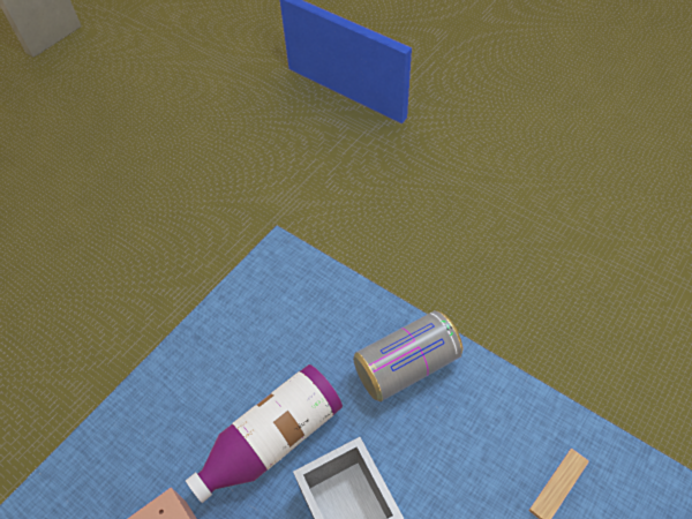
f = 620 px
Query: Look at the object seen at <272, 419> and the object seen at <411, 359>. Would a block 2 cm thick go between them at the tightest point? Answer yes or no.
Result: yes
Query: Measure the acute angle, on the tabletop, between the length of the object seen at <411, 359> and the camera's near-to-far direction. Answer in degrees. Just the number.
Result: 64
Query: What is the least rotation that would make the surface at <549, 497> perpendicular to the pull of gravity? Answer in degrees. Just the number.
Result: 0
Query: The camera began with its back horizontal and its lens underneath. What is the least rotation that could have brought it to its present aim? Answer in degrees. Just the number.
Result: 35
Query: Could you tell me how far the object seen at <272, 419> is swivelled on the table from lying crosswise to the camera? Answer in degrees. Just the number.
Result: 40
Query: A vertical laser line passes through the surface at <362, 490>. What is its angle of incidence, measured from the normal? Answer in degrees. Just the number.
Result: 1
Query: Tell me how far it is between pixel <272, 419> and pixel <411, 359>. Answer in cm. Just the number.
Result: 17
